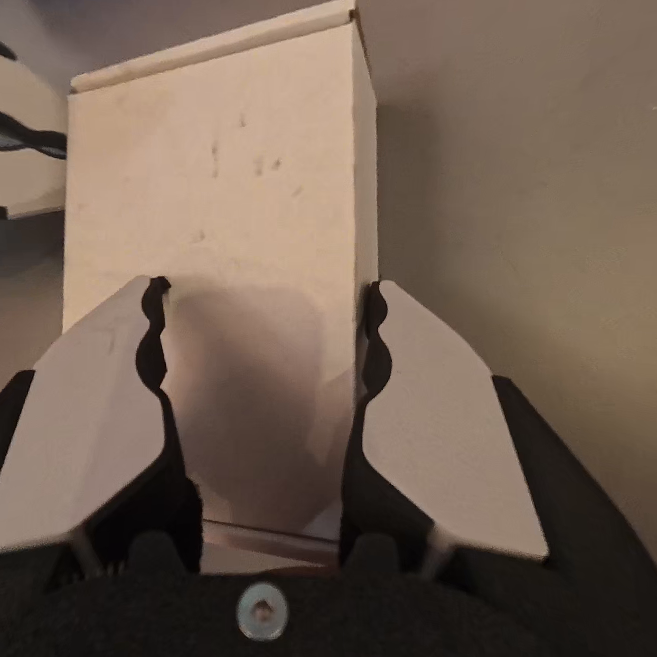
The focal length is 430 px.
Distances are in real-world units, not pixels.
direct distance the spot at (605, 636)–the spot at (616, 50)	177 mm.
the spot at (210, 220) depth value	128 mm.
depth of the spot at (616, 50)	158 mm.
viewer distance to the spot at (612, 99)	158 mm.
